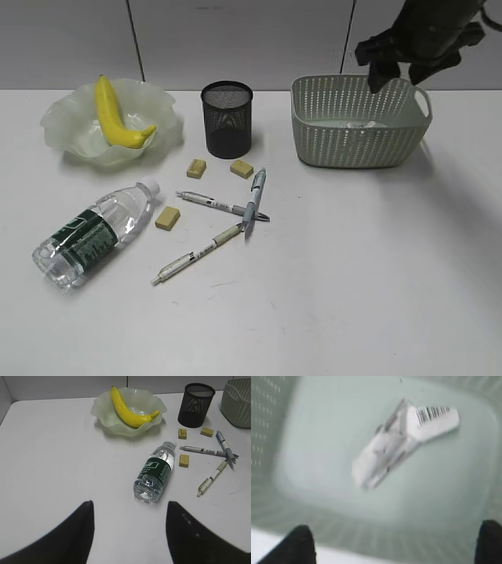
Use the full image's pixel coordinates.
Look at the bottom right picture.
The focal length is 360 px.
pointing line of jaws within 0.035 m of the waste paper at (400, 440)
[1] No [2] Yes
[2]
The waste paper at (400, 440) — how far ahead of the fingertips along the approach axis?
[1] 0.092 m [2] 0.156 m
[2]
